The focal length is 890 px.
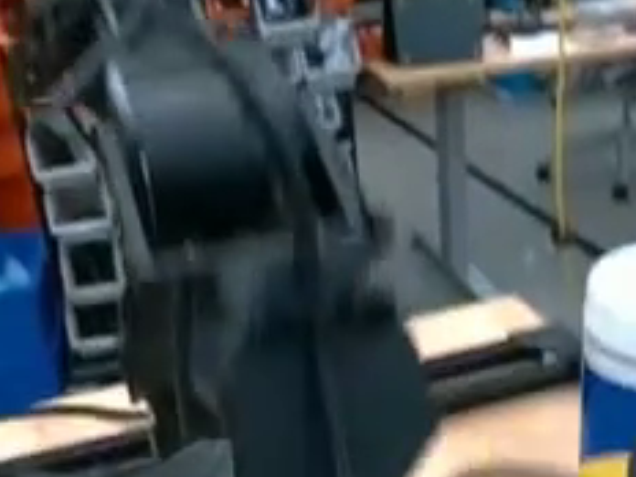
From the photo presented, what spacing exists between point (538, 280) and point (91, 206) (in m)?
1.353

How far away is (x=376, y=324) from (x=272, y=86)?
0.109 metres

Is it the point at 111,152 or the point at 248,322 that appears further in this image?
the point at 111,152

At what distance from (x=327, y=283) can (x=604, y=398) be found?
0.344 metres

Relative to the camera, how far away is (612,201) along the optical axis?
127.92 inches

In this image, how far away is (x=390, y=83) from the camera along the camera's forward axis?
2.270m

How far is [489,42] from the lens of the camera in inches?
97.05

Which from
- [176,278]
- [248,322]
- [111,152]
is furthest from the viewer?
[111,152]

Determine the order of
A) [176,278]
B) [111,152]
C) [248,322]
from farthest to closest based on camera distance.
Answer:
[111,152], [176,278], [248,322]

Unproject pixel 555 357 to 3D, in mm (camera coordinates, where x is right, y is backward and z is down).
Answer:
(220, -813, 111)

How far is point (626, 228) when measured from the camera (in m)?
3.008

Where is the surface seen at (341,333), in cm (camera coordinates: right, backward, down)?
(0.7, -24.8, 2.7)

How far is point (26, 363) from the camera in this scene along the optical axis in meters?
2.256

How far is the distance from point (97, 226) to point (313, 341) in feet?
7.084

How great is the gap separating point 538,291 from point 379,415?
2.521m

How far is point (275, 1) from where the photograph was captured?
7.175 ft

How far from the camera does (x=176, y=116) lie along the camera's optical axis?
30.5 cm

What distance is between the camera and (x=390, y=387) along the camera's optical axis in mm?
252

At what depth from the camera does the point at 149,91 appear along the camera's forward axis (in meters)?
0.312

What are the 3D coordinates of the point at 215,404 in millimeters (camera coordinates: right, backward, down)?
(-28, -240, 45)

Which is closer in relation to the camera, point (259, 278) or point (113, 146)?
point (259, 278)

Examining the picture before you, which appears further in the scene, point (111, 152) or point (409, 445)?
point (111, 152)

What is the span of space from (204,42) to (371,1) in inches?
84.26
